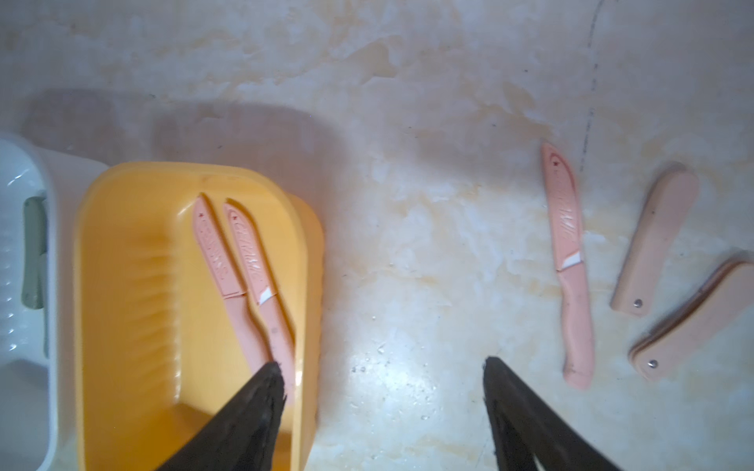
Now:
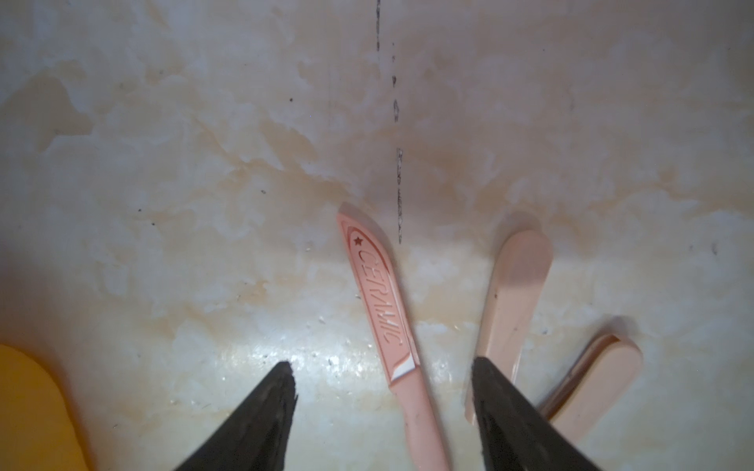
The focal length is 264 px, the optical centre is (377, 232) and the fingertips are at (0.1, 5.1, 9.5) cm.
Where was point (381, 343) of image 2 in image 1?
[557, 239]
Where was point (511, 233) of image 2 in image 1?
[664, 174]
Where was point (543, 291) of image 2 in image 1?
[685, 220]
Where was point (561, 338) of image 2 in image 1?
[694, 261]
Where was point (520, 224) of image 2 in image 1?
[672, 169]
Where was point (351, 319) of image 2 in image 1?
[535, 221]
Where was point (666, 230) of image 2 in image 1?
out of view
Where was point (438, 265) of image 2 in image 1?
[606, 191]
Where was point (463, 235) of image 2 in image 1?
[628, 172]
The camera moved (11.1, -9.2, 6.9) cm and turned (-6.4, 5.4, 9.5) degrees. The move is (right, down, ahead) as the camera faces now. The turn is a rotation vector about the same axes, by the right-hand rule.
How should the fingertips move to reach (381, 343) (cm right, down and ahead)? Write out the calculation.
In image 1: (557, 239)
Lens distortion: small
Without the rotation = (557, 239) rotated by (6.4, -5.4, -9.5) degrees = (521, 184)
Disparity in y = 184 - 343 = -159 px
Pixels from centre = 184 - 232 = -48 px
Depth = (focal length · move down - pixels from centre · move ahead) / disparity = (264 · (-9.2) - (-48) · 6.9) / (-159) = (-2428.8 - (-331.2)) / (-159) = -2097.6 / (-159) = 13.2 cm
Right of the camera ≈ 0.2 cm
Down from the camera ≈ 5.1 cm
Offset = (right, down, depth) - fingertips = (0.2, 5.1, 13.2) - (0.1, 5.1, 9.5) = (0.1, 0.0, 3.7) cm
Between the fingers? no
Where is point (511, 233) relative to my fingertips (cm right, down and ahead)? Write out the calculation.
In image 1: (664, 174)
Lens distortion: small
Without the rotation = (664, 174) rotated by (6.4, -5.4, -9.5) degrees = (610, 106)
Disparity in y = 106 - 233 = -127 px
Pixels from centre = 106 - 232 = -126 px
Depth = (focal length · move down - pixels from centre · move ahead) / disparity = (264 · (-9.2) - (-126) · 6.9) / (-127) = (-2428.8 - (-869.4)) / (-127) = -1559.4 / (-127) = 12.3 cm
Right of the camera = (x - centre x) · depth / focal length = (511 - 377) · 12.3 / 264 = 6.2 cm
Down from the camera = (y - centre y) · depth / focal length = (233 - 232) · 12.3 / 264 = 0.0 cm
Offset = (right, down, depth) - fingertips = (6.2, 0.0, 12.3) - (0.1, 5.1, 9.5) = (6.1, -5.1, 2.8) cm
Between the fingers? no
